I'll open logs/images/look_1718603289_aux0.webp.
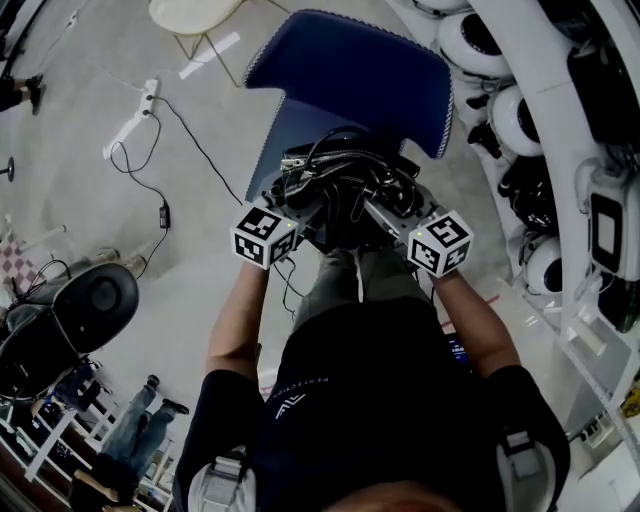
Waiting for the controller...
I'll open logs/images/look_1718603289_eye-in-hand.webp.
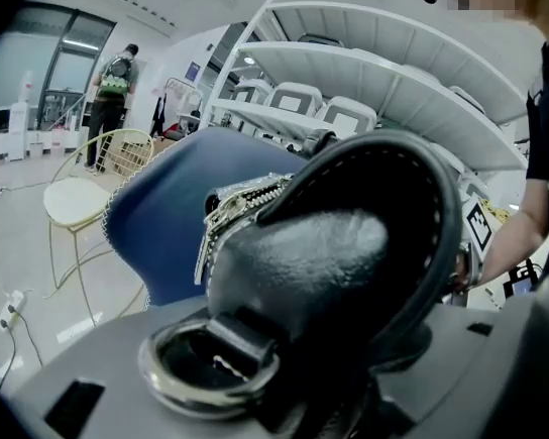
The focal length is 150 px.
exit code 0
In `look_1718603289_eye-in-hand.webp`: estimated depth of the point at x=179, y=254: 25 cm
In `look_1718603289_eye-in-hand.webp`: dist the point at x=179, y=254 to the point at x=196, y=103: 446 cm
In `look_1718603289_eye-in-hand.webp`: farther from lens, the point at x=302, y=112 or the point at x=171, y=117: the point at x=171, y=117
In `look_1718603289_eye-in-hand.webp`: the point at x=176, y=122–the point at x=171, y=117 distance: 17 cm
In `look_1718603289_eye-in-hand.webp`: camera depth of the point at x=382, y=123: 63 cm
